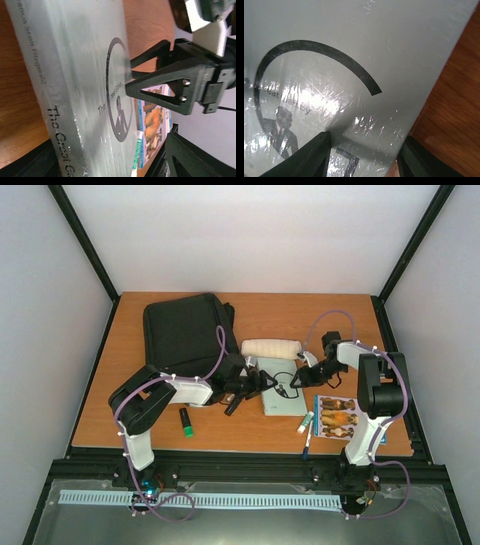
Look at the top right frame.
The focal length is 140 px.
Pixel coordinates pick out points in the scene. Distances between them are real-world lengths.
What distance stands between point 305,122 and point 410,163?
72 mm

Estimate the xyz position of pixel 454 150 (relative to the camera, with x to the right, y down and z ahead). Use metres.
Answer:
(0.050, 0.034, 0.077)

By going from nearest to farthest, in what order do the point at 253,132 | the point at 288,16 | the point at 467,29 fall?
the point at 467,29 < the point at 288,16 < the point at 253,132

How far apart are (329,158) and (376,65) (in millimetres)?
71

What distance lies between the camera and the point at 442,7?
66mm

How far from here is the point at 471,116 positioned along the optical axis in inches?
2.78

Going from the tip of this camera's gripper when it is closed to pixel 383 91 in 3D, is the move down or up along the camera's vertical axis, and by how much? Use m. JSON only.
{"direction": "up", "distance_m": 0.032}

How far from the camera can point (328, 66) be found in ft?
0.29

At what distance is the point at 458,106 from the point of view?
7.3cm

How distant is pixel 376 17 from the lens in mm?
76

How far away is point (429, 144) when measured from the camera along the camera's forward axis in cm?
8.5

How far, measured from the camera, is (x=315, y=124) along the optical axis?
9.7cm

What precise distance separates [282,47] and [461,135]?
0.12 m

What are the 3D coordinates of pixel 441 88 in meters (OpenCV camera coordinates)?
(0.042, 0.000, 0.077)

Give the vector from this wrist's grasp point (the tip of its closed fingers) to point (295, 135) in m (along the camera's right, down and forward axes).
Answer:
(-0.050, 0.000, 0.009)

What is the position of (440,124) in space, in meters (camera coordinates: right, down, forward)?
(0.044, 0.020, 0.079)

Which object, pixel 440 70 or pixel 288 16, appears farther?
pixel 288 16

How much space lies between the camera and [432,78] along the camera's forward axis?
7.3 cm

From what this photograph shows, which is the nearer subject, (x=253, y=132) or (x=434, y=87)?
(x=434, y=87)

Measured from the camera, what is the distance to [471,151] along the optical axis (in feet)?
0.24

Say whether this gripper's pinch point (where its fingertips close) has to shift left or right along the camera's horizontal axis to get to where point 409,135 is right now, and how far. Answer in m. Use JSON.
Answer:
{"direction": "right", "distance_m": 0.027}

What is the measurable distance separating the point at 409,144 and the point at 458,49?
0.05 meters

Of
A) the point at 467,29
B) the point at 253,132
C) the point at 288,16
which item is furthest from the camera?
the point at 253,132

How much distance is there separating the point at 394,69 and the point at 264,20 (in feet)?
0.33

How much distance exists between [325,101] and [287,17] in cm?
6.3

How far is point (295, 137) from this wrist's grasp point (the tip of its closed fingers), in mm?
51
